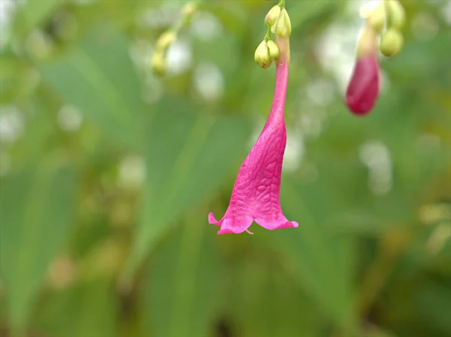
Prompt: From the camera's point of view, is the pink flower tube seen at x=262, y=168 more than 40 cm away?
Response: No

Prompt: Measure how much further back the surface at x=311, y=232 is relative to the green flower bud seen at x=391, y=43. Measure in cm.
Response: ~7.1 cm

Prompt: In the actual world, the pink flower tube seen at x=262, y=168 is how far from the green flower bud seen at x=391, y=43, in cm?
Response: ~3.3 cm

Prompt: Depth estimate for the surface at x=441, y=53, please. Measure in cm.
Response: ~21.2 cm

